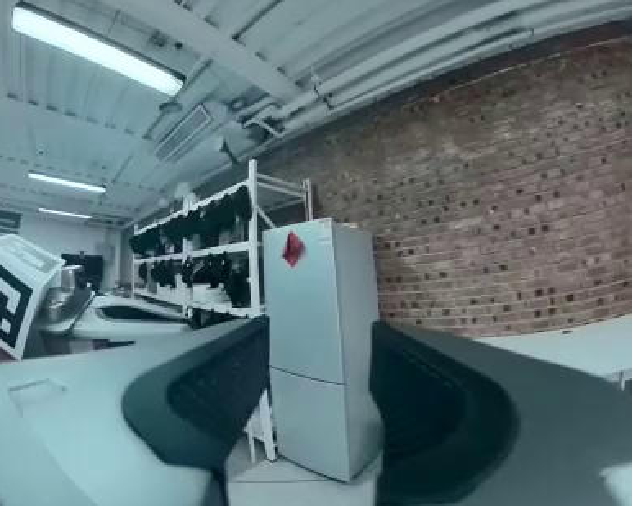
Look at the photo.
If I'm looking through this camera, how far away is the spot at pixel (470, 171)?

1.33 m

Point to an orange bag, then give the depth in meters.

I can't spot any orange bag.

Please report the distance between the lens and the grey fridge.

1.28 m

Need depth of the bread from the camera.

I can't find the bread in this picture.

